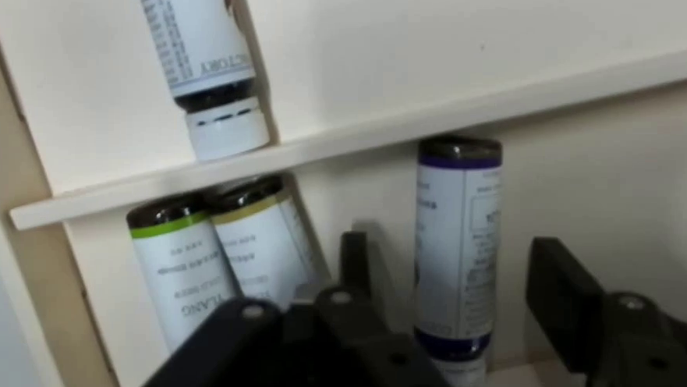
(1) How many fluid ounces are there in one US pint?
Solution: There are 16 US fluid ounces in one US pint.
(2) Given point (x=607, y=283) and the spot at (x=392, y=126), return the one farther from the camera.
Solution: Point (x=607, y=283)
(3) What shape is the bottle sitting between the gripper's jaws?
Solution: It is a tall, slim cylinder.
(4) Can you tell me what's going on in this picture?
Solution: A black gripper is reaching toward small, dark, labelled bottles resting in a cream-coloured compartment with a thin divider.
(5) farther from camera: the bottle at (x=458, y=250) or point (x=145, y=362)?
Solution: Point (x=145, y=362)
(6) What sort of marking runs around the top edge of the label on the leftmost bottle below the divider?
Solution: a bright green band
